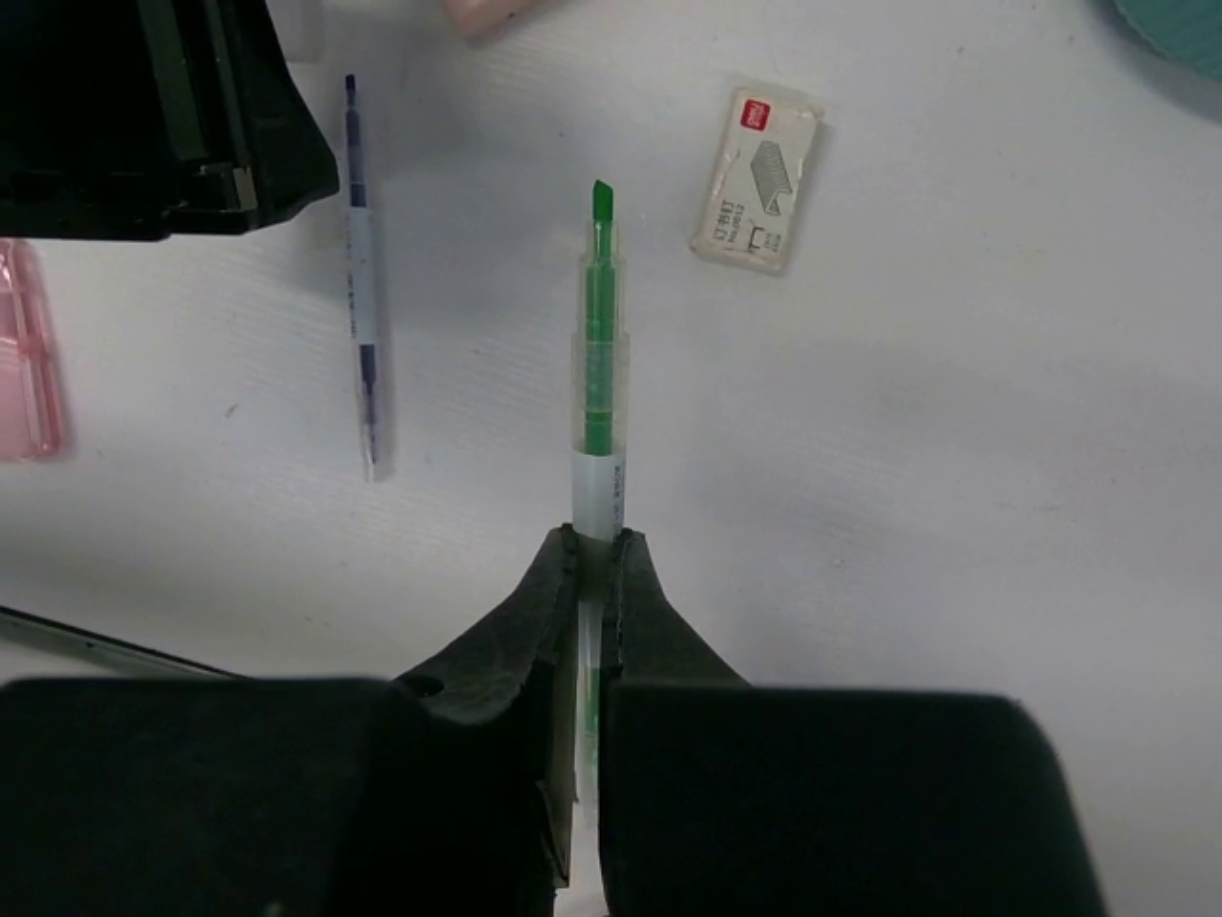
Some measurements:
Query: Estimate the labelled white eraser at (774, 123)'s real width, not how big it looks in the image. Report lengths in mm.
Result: 29mm
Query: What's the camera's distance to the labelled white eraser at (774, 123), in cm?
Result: 24.5cm
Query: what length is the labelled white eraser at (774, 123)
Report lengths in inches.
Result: 2.2in
